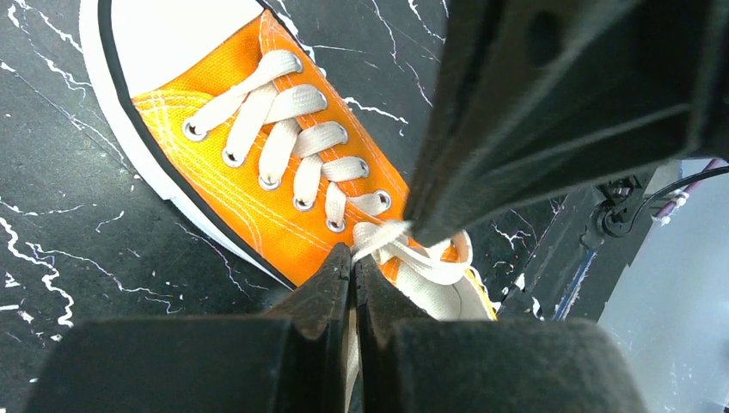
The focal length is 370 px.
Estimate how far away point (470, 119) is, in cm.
8.5
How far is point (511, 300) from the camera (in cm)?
29.2
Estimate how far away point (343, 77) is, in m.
0.212
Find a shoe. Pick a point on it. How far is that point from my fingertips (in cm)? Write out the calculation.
Where the fingertips would meet: pixel (351, 254), depth ~ 14.9 cm
Shoe: pixel (247, 142), depth ~ 14.4 cm
Ahead = object depth - fingertip depth = 14.4 - 14.9 = -0.5 cm
Right of the fingertips ~ -4.1 cm
Down from the fingertips ~ -4.4 cm
Total distance = sqrt(ahead**2 + right**2 + down**2) = sqrt((-0.5)**2 + (-4.1)**2 + (-4.4)**2) = 6.0 cm
